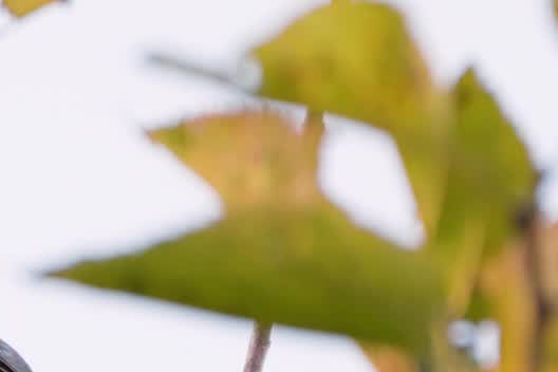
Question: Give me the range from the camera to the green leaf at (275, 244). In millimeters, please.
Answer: about 470 mm

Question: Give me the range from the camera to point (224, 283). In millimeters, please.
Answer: about 471 mm

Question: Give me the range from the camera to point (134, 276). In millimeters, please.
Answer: about 469 mm

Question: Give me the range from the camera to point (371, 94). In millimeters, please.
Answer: about 478 mm

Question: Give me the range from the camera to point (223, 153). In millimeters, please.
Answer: about 503 mm

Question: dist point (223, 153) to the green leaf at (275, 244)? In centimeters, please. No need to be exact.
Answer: about 4 cm

